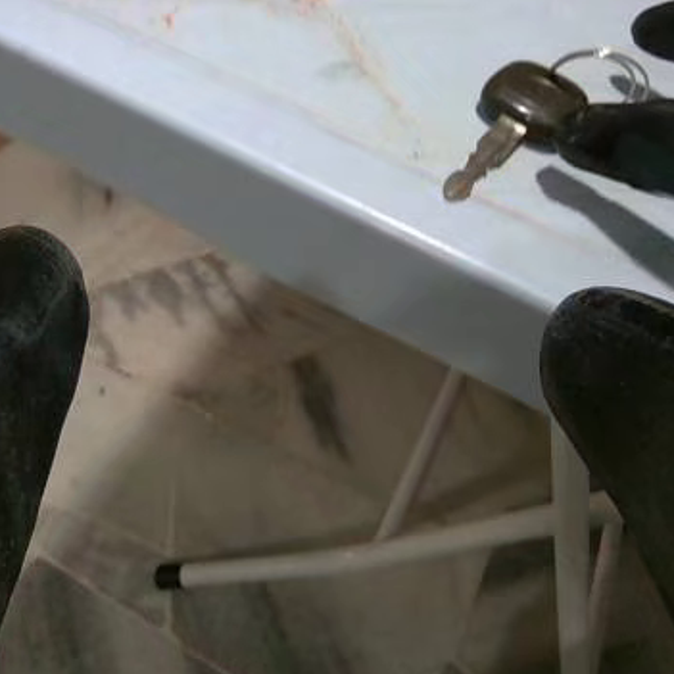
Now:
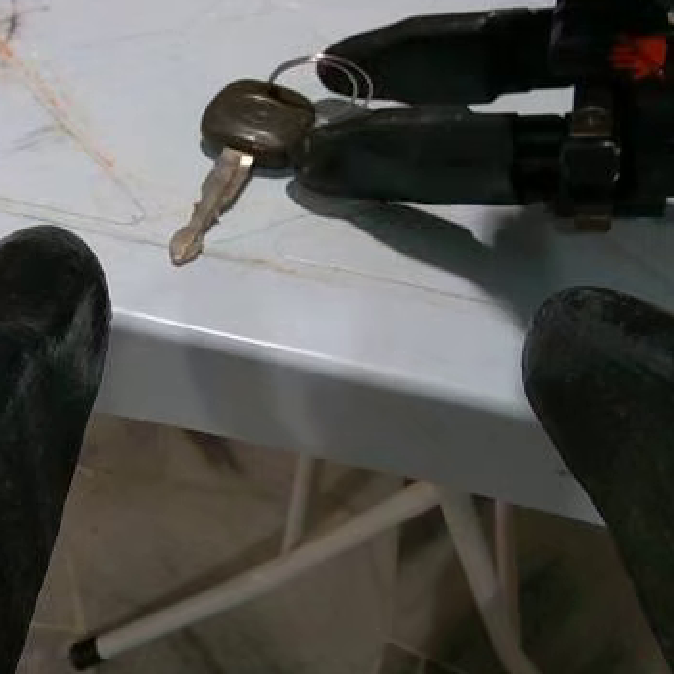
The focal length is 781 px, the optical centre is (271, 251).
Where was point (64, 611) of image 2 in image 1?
[159, 531]
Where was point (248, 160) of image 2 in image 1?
[521, 129]
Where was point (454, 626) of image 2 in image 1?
[519, 668]
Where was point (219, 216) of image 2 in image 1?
[489, 170]
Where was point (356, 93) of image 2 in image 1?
[632, 91]
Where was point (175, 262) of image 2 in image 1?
[447, 198]
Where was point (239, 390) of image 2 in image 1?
[479, 318]
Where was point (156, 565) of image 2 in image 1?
[249, 518]
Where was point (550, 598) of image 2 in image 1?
out of view
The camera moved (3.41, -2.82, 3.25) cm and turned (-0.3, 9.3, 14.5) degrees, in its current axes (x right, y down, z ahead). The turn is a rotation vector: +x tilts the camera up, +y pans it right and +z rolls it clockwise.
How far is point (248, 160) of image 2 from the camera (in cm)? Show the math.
Match in image 1: (521, 129)
Lens distortion: small
Without the rotation = (521, 129) rotated by (0.3, -9.3, -14.5) degrees = (351, 88)
Parallax in x = 351 − 248 = 103 px
Pixels from centre = 351 − 271 = 80 px
Depth = (focal length × move right − pixels from centre × move ahead) / parallax = (781 × 3.41 − 80 × 3.25) / 103 = (2663.21 − 260) / 103 = 2403.21 / 103 = 23.3 cm
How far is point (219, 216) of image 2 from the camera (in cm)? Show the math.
Match in image 1: (489, 170)
Lens distortion: small
Without the rotation = (489, 170) rotated by (0.3, -9.3, -14.5) degrees = (332, 133)
Parallax in x = 332 − 219 = 113 px
Pixels from centre = 332 − 271 = 61 px
Depth = (focal length × move right − pixels from centre × move ahead) / parallax = (781 × 3.41 − 61 × 3.25) / 113 = (2663.21 − 198.25) / 113 = 2464.96 / 113 = 21.8 cm
